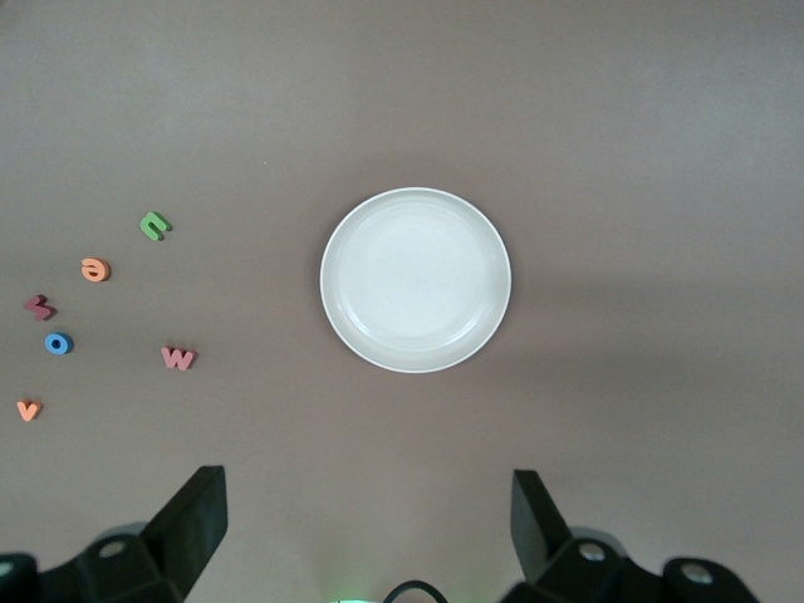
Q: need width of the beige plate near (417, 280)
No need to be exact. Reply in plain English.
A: Around 199 millimetres across.
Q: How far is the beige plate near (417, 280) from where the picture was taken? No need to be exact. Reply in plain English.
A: Looks like 527 millimetres.
